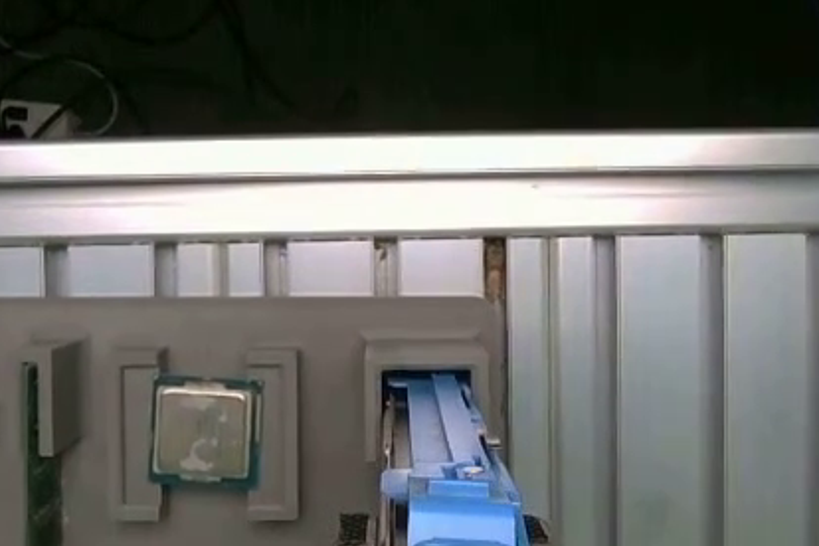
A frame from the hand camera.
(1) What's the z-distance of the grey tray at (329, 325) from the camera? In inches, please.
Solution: about 10.9 inches
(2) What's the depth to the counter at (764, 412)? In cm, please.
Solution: about 28.8 centimetres
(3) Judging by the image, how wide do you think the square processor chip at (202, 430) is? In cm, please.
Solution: about 3.7 centimetres
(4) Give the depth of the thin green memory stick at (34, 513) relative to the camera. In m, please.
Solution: about 0.255 metres
